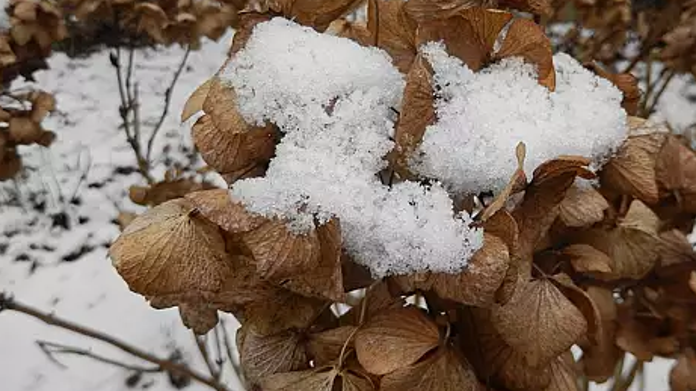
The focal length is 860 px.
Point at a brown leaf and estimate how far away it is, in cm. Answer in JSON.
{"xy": [171, 252], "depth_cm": 18.1}
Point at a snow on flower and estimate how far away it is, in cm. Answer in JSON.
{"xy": [514, 120], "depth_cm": 20.5}
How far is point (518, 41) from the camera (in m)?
0.205
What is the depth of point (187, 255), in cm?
18.2
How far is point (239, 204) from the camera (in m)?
0.182
